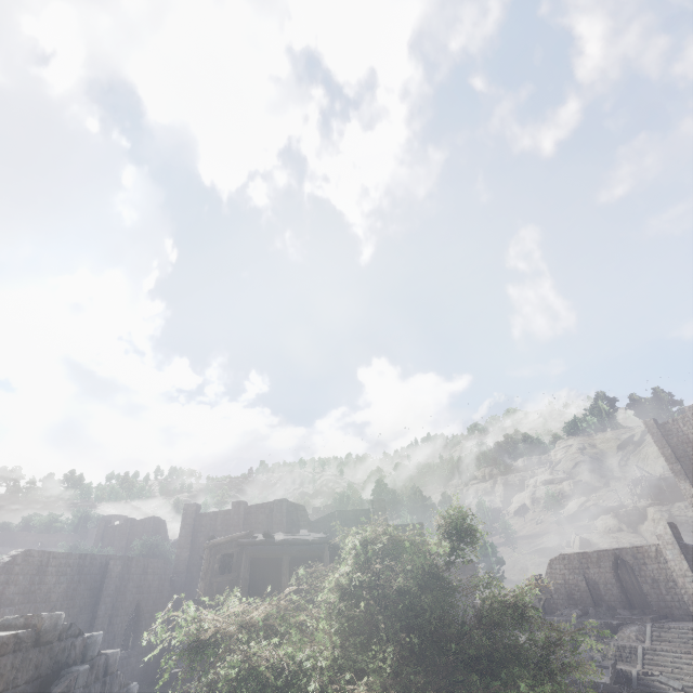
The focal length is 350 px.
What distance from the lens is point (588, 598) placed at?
105ft

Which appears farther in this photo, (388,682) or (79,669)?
(79,669)

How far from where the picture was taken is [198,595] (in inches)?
723

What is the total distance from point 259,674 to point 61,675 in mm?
4803

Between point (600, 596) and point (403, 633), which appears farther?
point (600, 596)

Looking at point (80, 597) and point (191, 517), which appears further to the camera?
point (191, 517)

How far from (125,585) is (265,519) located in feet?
39.9

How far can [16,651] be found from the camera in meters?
5.40

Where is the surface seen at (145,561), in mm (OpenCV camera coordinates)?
(-16086, 17214, 27750)

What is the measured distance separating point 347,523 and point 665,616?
95.3ft

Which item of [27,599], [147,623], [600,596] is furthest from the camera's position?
[600,596]

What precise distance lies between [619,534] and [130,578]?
7616cm

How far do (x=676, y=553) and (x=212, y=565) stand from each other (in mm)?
34553

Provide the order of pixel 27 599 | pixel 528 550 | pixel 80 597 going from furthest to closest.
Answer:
1. pixel 528 550
2. pixel 80 597
3. pixel 27 599

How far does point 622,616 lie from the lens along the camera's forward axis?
92.4ft

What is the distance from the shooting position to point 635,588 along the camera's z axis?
2958cm

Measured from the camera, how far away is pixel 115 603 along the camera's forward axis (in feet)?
79.6

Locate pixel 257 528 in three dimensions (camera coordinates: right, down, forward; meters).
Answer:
(-8.73, 17.84, 33.88)

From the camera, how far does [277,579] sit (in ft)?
68.6

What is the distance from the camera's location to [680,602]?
2666 cm

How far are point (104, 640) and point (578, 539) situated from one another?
73.8 metres

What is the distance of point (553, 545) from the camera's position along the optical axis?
228 feet

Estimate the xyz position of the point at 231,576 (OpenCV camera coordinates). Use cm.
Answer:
(-633, 1264, 1903)
